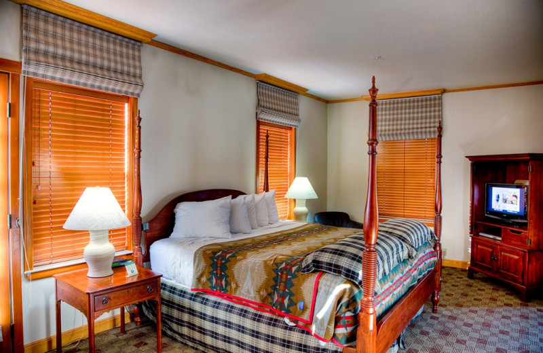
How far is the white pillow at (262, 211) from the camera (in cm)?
410.5
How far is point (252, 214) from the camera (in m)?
3.934
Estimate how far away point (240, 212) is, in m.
3.695
